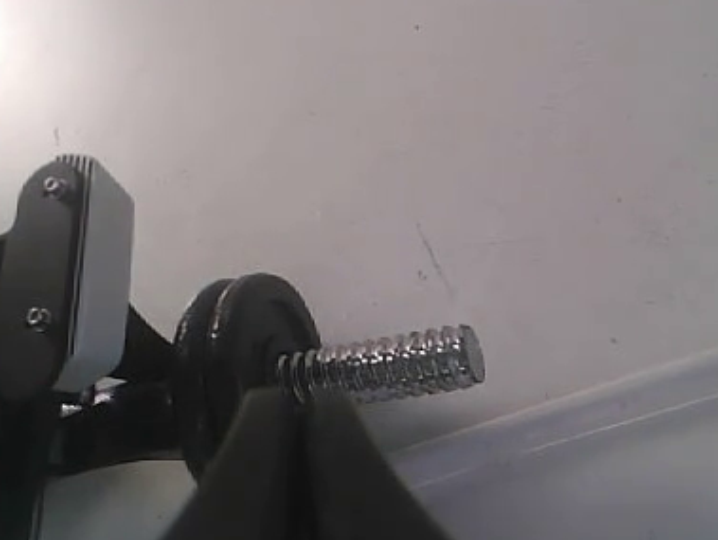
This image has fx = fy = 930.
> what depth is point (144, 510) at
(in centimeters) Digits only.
44.1
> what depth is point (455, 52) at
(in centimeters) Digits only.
48.9
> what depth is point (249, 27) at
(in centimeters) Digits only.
55.3
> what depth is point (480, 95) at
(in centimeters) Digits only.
47.2
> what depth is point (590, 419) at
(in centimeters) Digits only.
38.3
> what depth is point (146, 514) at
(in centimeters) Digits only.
44.0
